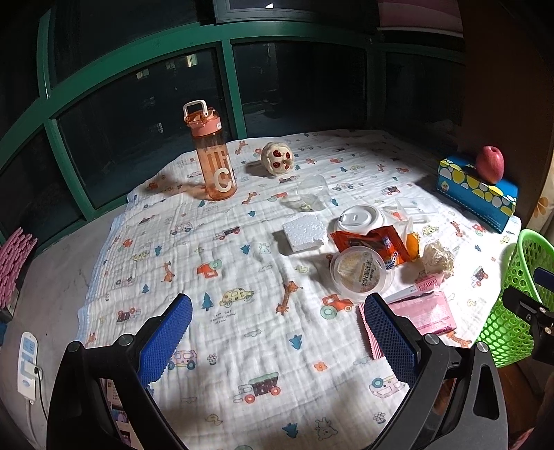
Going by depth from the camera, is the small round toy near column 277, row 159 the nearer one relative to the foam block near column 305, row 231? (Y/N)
N

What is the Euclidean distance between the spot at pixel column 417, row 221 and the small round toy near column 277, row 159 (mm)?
Around 356 millimeters, point to point.

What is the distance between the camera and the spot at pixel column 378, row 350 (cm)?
It's roughly 20.1 centimeters from the lens.

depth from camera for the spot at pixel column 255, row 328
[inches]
About 9.9 inches from the camera.

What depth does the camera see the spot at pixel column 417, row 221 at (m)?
0.359 meters, roughly.

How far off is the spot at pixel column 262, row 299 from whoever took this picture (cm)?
It's 28.3 centimeters away.

